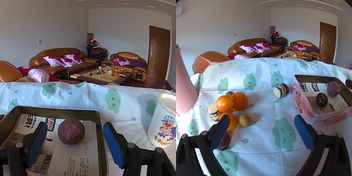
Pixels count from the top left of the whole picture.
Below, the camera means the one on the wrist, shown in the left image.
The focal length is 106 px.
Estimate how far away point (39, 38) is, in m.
2.447
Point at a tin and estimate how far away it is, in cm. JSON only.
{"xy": [17, 120], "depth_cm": 23.5}
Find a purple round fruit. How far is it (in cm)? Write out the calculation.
Pixel: (71, 131)
Edges: (57, 132), (85, 130)
Size in pixels = √((85 − 57)² + (132 − 130)²) = 28 px
Real size ≈ 4.7 cm
Depth = focal length × real size / size in pixels = 106 × 4.7 / 28 = 17.8 cm
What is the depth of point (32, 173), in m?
0.094
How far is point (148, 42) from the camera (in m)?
2.861
